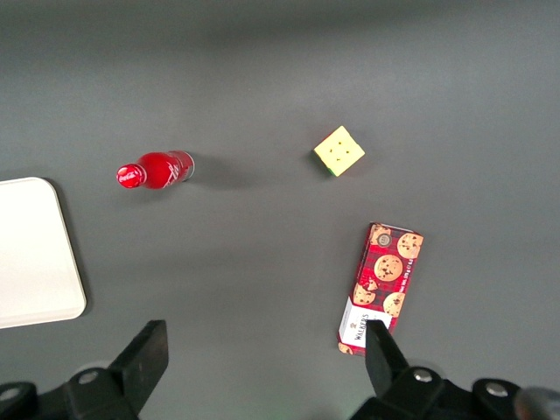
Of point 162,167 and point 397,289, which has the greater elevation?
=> It's point 162,167.
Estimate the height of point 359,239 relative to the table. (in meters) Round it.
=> It's 0.00 m up.
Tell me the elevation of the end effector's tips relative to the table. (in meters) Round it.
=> The drop is 0.44 m.
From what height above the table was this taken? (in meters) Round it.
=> The camera is at 0.58 m.
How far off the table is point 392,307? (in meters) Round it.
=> Its height is 0.04 m.
